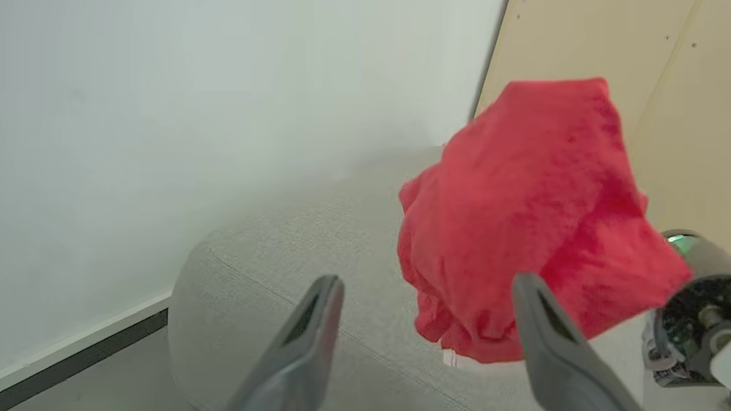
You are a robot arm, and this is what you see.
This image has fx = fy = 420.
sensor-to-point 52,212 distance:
59.4cm
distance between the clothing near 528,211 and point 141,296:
77.4cm
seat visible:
Yes
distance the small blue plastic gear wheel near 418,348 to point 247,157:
No small blue plastic gear wheel visible
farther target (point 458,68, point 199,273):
Point 458,68
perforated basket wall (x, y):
No perforated basket wall in view
